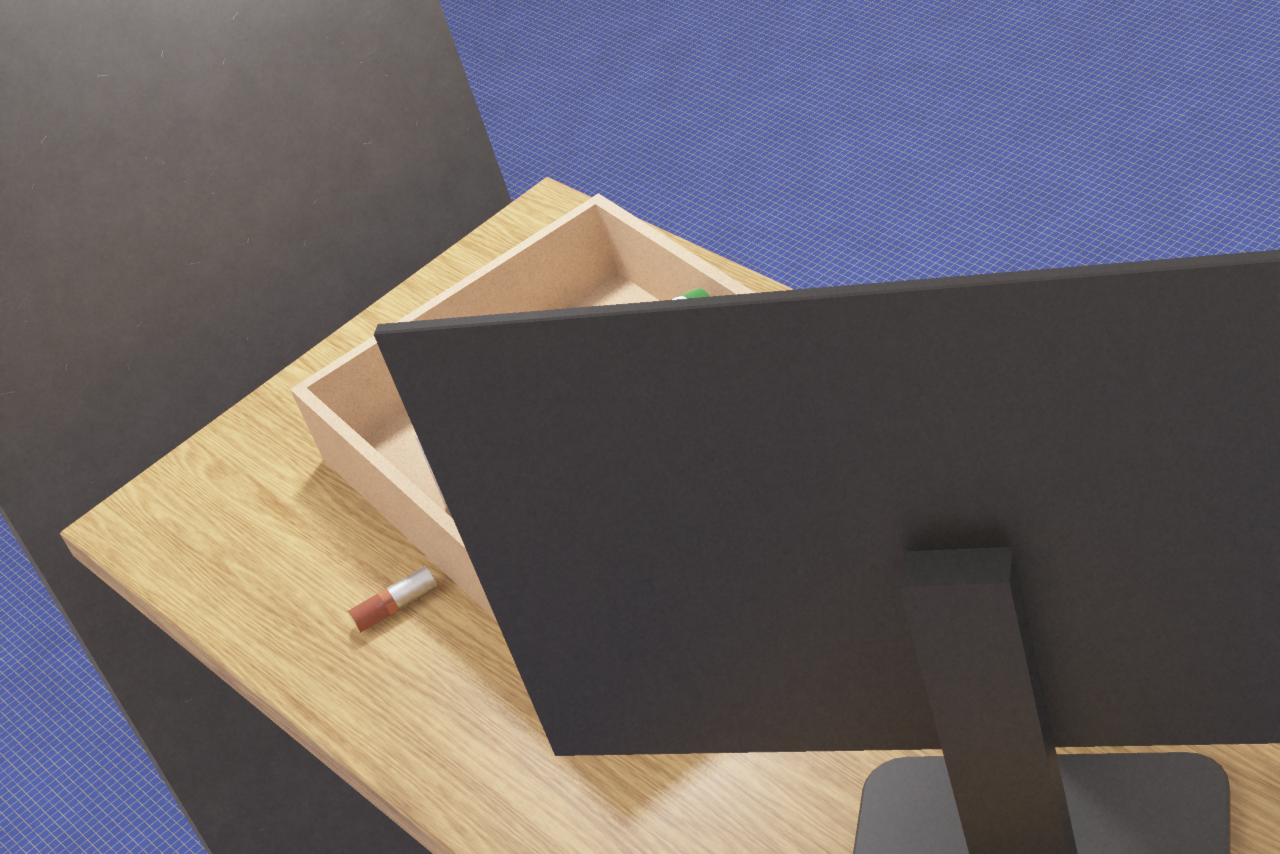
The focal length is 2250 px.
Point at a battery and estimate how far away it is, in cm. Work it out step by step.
Pixel: (392, 599)
Edges: (353, 621), (433, 575)
Apparent size = √((433 - 353)² + (621 - 575)²) = 92 px
True size ≈ 6.6 cm
Distance = focal length × true size / apparent size = 2250 × 6.6 / 92 = 161.4 cm
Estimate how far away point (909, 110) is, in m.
3.410
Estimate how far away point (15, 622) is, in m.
3.048
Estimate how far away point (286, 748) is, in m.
2.189
